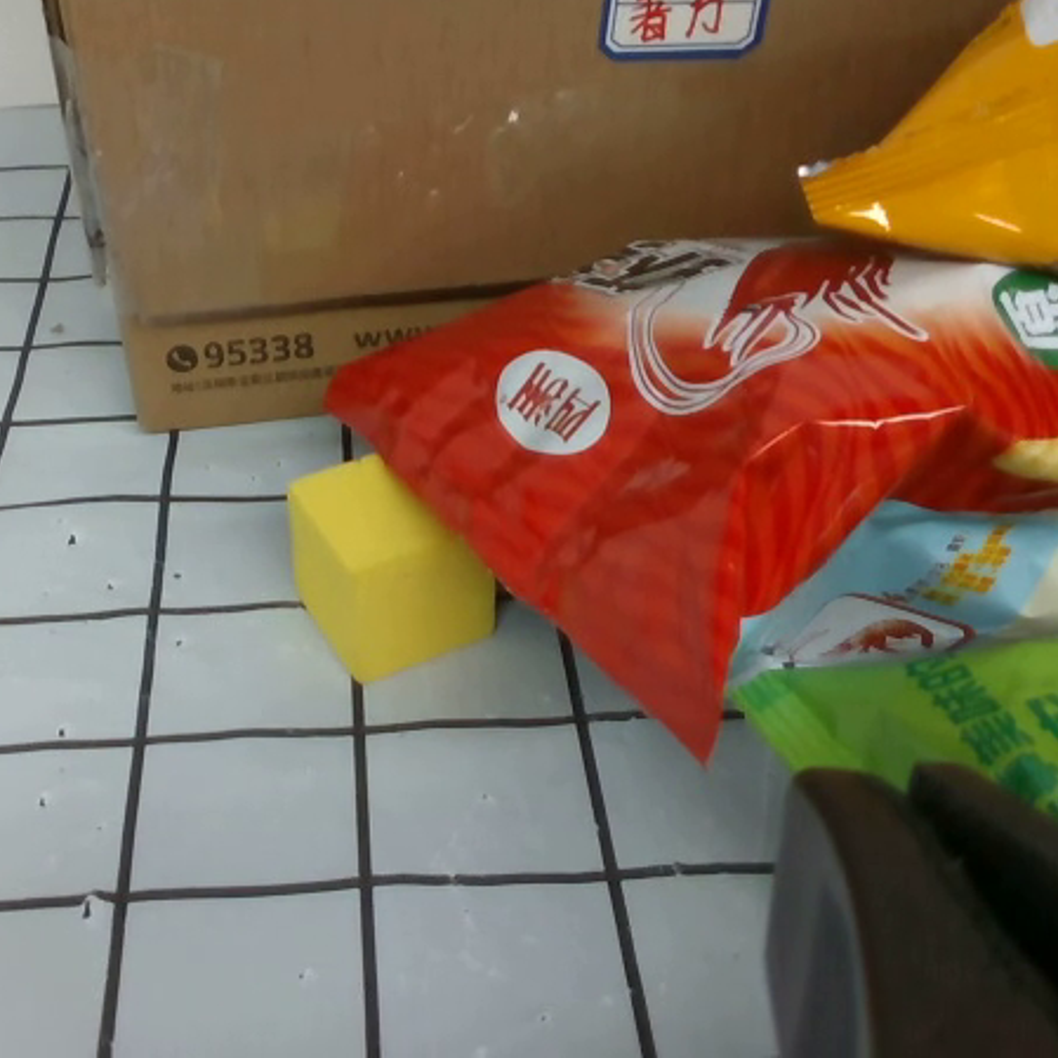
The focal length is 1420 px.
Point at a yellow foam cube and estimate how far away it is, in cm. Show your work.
Position in the image: (392, 585)
Endpoints: (349, 463), (424, 661)
Size in pixels = √((424 − 349)² + (661 − 463)²) = 212 px
Actual size ≈ 4.6 cm
Distance from the camera = focal length × actual size / size in pixels = 1420 × 4.6 / 212 = 30.8 cm
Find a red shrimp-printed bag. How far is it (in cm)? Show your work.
Position in the image: (653, 434)
Endpoints: (500, 578), (965, 265)
Size in pixels = √((965 − 500)² + (578 − 265)²) = 561 px
Actual size ≈ 9.9 cm
Distance from the camera = focal length × actual size / size in pixels = 1420 × 9.9 / 561 = 25.1 cm
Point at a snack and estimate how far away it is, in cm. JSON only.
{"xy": [979, 175], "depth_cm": 25.0}
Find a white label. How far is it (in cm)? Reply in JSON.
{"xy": [554, 397], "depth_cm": 27.2}
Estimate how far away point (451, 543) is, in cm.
29.1
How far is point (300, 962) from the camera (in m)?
0.256
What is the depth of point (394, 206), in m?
0.346
